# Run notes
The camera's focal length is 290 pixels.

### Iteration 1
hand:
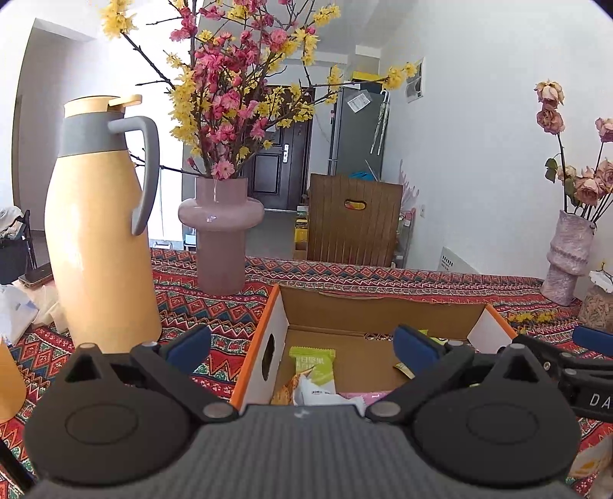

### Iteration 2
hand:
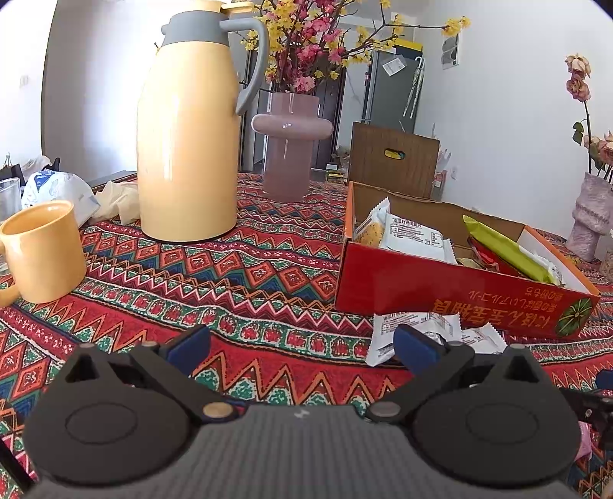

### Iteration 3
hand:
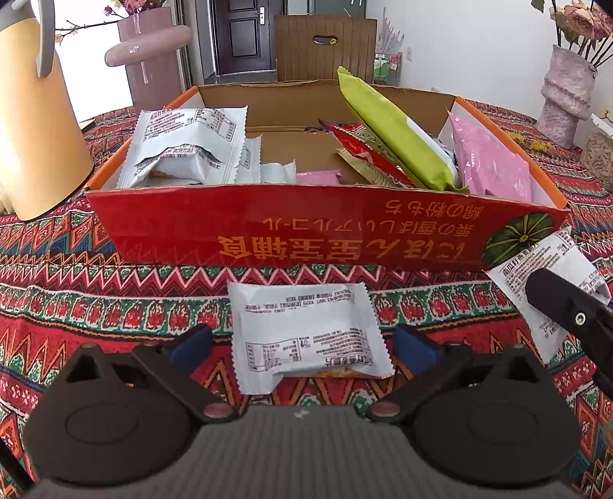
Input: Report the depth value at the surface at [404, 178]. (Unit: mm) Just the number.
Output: 194
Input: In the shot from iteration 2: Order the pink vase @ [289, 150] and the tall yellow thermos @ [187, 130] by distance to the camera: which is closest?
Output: tall yellow thermos
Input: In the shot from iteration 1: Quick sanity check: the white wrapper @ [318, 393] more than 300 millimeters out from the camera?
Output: no
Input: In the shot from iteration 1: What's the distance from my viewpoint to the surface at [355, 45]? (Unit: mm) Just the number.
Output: 2977
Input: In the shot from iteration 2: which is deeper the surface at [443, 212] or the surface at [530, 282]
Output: surface at [443, 212]
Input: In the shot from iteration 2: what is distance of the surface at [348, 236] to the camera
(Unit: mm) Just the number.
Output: 225
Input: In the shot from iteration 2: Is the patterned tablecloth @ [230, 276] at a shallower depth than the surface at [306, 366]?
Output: no
